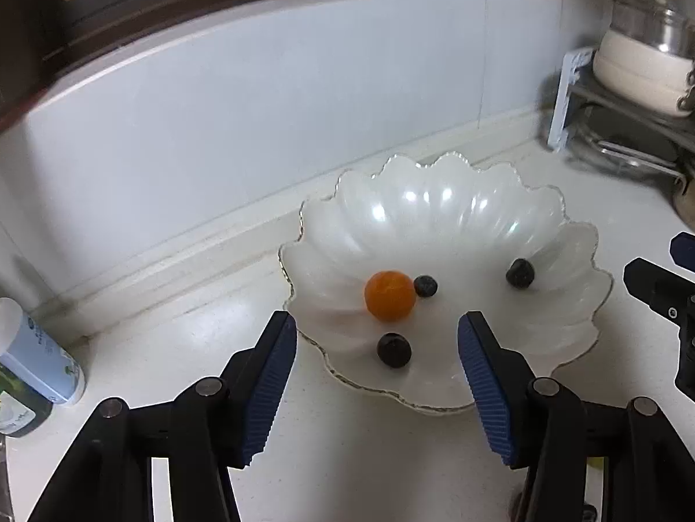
width of the orange fruit located at (388,289) in scene = 4.3 centimetres.
farther target (the white scalloped bowl, the dark berry located at (395,353)) = The white scalloped bowl.
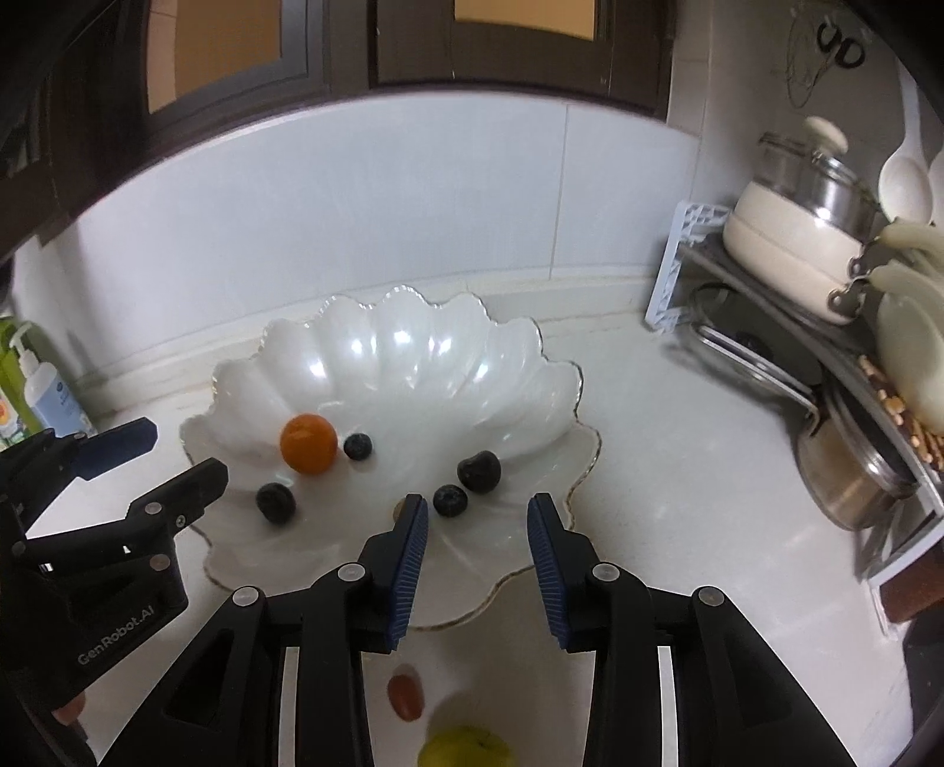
width of the dark wrinkled fruit located at (479,472) in scene = 2.9 centimetres.
farther target (the orange ball located at (310,441), the white scalloped bowl) = The white scalloped bowl.
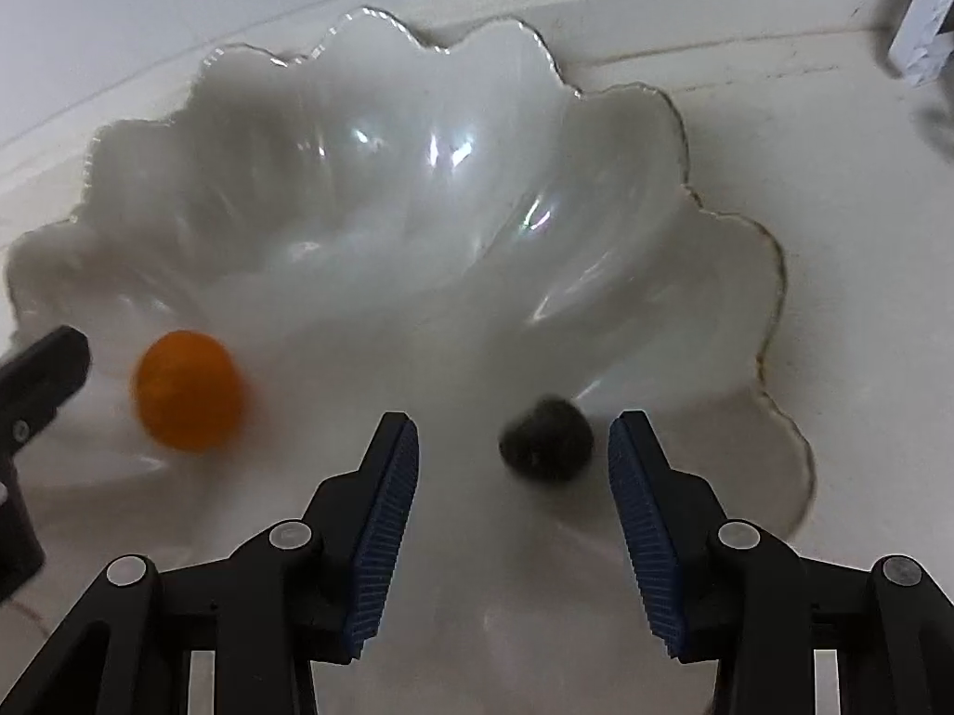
width of the blueberry in scene = 2.8 centimetres.
